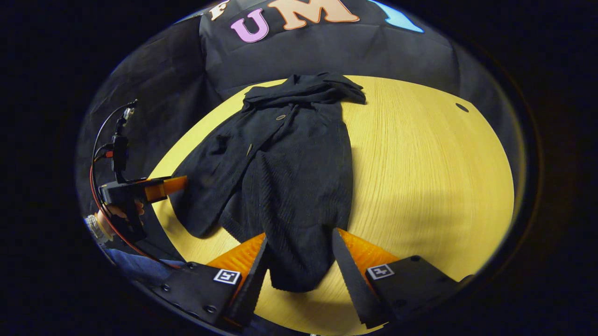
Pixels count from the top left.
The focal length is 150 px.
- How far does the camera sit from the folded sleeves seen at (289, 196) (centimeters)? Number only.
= 18
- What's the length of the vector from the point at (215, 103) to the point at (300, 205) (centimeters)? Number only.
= 118
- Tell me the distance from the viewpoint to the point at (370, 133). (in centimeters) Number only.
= 24
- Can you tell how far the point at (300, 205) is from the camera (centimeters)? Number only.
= 17
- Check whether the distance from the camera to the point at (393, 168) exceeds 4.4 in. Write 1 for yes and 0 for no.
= 1
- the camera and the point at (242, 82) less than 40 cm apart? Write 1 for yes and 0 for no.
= 0
